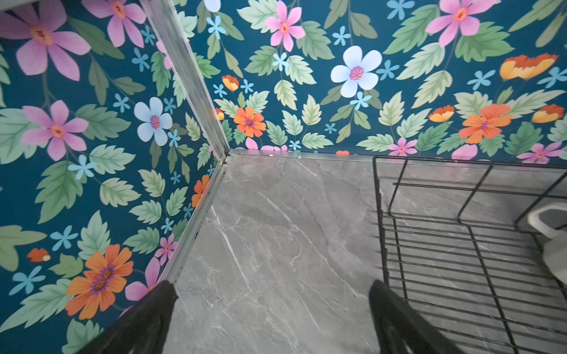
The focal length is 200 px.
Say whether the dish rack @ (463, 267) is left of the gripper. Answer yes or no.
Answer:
No.
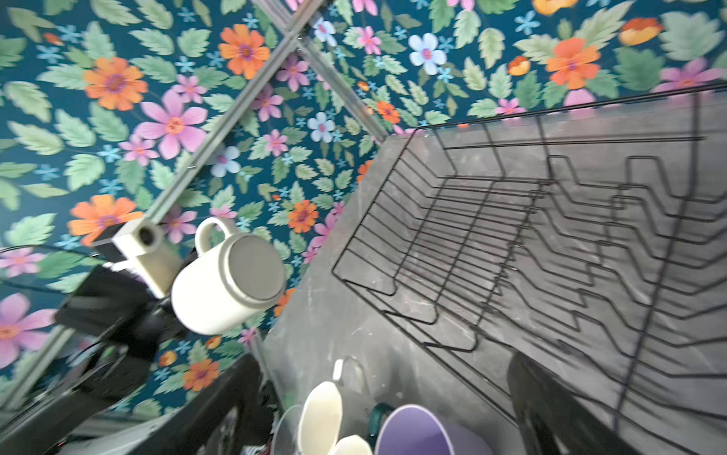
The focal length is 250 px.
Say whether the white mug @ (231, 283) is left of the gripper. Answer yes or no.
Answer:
Yes.
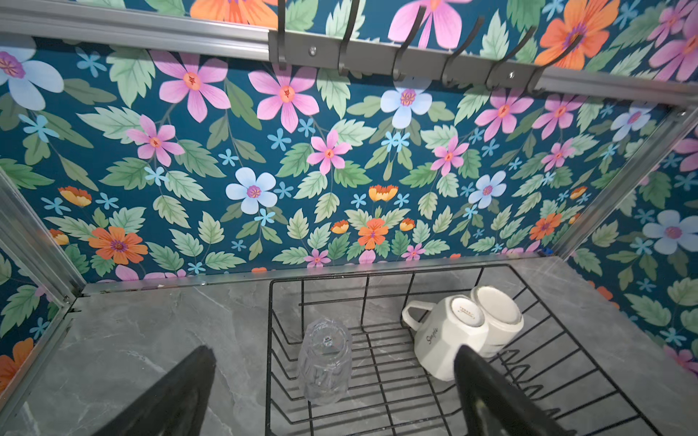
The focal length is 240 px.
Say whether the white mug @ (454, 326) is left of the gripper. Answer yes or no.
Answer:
No.
